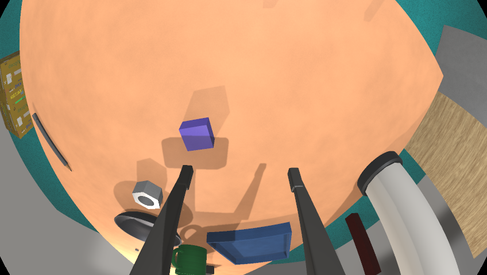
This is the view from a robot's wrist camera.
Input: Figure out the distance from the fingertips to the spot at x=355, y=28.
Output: 15.4 centimetres
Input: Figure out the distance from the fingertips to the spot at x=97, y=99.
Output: 16.1 centimetres
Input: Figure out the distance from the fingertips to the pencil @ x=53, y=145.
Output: 31.1 centimetres
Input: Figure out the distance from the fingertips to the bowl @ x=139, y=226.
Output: 31.3 centimetres
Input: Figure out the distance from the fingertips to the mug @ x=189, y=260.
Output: 34.9 centimetres
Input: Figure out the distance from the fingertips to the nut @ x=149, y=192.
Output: 14.5 centimetres
